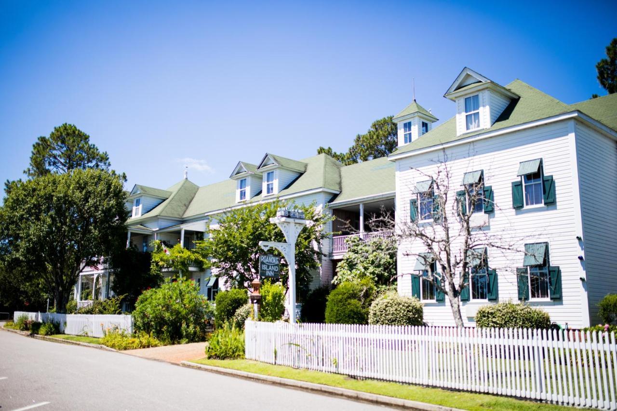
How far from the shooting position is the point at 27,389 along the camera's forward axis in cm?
1066

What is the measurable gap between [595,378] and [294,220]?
9704 millimetres

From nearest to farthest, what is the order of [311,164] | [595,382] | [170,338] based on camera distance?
[595,382] → [170,338] → [311,164]

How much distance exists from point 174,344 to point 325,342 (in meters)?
10.2

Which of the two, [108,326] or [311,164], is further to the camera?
[311,164]

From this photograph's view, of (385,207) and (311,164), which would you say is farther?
(311,164)

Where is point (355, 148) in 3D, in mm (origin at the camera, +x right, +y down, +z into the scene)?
(4756, -5698, 48562)

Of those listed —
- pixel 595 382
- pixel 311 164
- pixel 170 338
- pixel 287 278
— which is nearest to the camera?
pixel 595 382

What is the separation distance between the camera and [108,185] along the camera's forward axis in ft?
114

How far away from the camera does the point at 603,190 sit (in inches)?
730

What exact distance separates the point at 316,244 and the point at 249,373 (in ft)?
44.6

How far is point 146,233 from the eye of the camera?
3900 cm

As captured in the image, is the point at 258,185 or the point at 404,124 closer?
the point at 404,124

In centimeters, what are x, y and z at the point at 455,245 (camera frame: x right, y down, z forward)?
(608, 166, 2008)

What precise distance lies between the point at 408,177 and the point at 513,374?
13492 millimetres

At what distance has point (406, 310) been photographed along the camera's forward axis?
1792 cm

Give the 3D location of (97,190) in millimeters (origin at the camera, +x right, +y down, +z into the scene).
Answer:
(-14688, -1072, 33688)

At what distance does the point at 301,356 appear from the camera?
1391cm

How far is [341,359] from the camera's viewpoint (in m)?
12.9

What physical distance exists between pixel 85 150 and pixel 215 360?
37703 millimetres

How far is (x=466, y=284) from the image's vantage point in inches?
717

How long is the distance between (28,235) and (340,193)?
19.7 m

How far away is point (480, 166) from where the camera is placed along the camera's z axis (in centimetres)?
1984
